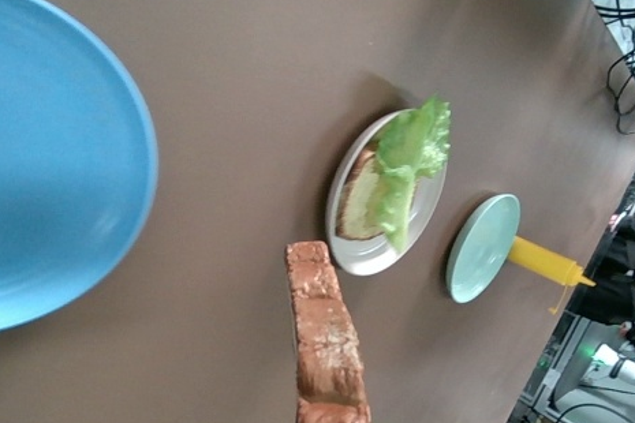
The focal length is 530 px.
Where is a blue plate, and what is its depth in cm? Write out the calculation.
Location: (45, 142)
Opposite edges: (44, 2), (44, 314)
Size in pixels = 314 - 2 = 312 px
Actual size ≈ 18.9 cm
Depth = focal length · actual size / size in pixels = 530 · 18.9 / 312 = 32.1 cm
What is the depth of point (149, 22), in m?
0.340
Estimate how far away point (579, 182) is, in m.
1.211
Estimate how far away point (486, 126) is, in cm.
74.9
